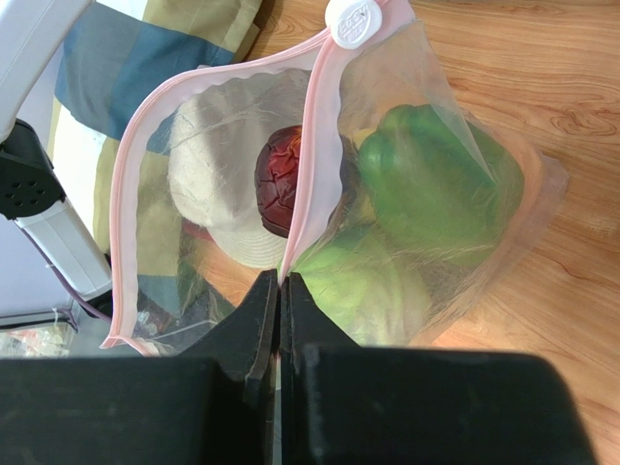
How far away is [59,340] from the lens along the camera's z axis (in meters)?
0.929

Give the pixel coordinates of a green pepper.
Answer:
(428, 185)

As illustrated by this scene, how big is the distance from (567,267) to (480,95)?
0.566 ft

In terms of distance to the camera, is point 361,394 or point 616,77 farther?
point 616,77

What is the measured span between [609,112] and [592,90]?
0.077 ft

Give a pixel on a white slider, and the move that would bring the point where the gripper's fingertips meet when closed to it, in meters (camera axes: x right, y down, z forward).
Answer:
[354,22], offset (0.026, -0.083, -0.018)

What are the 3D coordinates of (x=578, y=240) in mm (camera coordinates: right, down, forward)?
(219, 7, 357)

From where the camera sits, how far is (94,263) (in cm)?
52.4

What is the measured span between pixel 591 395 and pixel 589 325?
5.6 centimetres

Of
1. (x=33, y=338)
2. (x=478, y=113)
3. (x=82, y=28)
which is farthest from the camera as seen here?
(x=33, y=338)

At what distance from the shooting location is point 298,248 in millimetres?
133

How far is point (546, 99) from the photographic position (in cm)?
37.3

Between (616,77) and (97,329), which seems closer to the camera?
(616,77)

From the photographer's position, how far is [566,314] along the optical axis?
36.1 centimetres

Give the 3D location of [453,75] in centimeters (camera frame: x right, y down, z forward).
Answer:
(14.1, -15.5, 42.1)

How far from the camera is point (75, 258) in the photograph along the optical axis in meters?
0.499

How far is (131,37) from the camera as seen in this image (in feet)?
1.751

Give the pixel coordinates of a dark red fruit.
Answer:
(285, 174)

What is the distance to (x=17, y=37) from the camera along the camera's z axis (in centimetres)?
30.9

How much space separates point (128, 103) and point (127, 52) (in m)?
0.068
